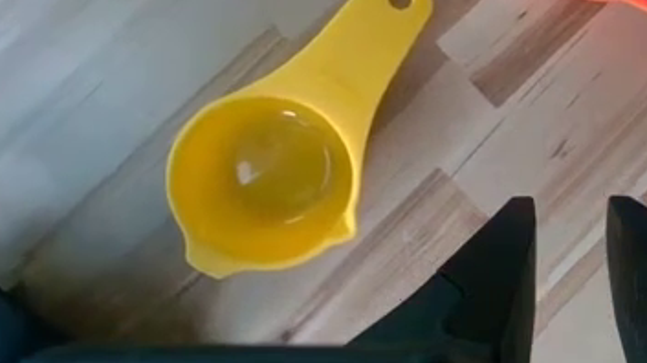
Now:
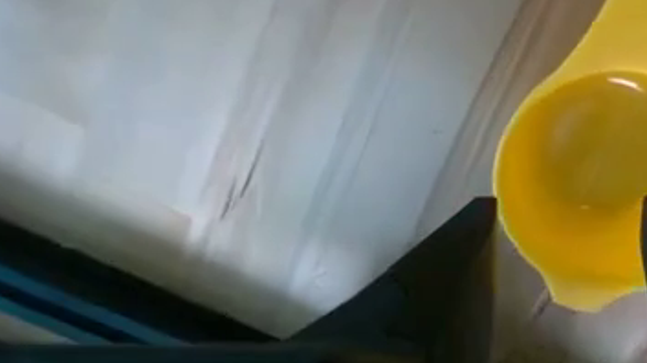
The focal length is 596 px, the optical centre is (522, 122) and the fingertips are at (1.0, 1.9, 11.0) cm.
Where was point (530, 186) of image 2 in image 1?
[199, 168]
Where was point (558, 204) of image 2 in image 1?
[219, 191]
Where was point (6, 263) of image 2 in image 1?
out of view
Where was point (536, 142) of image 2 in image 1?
[217, 138]
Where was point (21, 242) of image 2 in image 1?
out of view
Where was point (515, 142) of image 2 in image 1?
[198, 133]
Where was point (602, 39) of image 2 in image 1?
[286, 75]
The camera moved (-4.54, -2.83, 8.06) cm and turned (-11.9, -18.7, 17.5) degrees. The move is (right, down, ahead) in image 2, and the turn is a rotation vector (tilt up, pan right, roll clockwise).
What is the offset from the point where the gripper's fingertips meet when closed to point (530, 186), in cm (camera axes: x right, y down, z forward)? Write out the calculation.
Same point in image 1: (199, 168)
Lens distortion: small
With the camera's turn undone = (199, 168) rotated by (11.9, 18.7, -17.5) degrees = (426, 103)
Parallax in x = 426 - 530 = -104 px
Pixels from centre = 426 - 522 = -96 px
Depth = (focal length * move right - pixels from centre * move ahead) / parallax = (596 * (-4.54) - (-96) * 8.06) / (-104) = (-2705.84 - (-773.76)) / (-104) = -1932.08 / (-104) = 18.6 cm
Right of the camera = (x - centre x) * depth / focal length = (530 - 522) * 18.6 / 596 = 0.2 cm
Down from the camera = (y - centre y) * depth / focal length = (186 - 122) * 18.6 / 596 = 2.0 cm
From the fingertips = (right, down, depth) - fingertips = (0.2, 2.0, 18.6) - (1.0, 1.9, 11.0) = (-0.8, 0.1, 7.6) cm
Between the fingers? no
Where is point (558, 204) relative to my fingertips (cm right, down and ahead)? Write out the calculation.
Same point in image 1: (219, 191)
Lens distortion: small
With the camera's turn undone = (219, 191) rotated by (11.9, 18.7, -17.5) degrees = (448, 118)
Parallax in x = 448 - 558 = -110 px
Pixels from centre = 448 - 522 = -74 px
Depth = (focal length * move right - pixels from centre * move ahead) / parallax = (596 * (-4.54) - (-74) * 8.06) / (-110) = (-2705.84 - (-596.44)) / (-110) = -2109.4 / (-110) = 19.2 cm
Right of the camera = (x - centre x) * depth / focal length = (558 - 522) * 19.2 / 596 = 1.2 cm
Down from the camera = (y - centre y) * depth / focal length = (204 - 122) * 19.2 / 596 = 2.6 cm
From the fingertips = (right, down, depth) - fingertips = (1.2, 2.6, 19.2) - (1.0, 1.9, 11.0) = (0.2, 0.7, 8.2) cm
Between the fingers? no
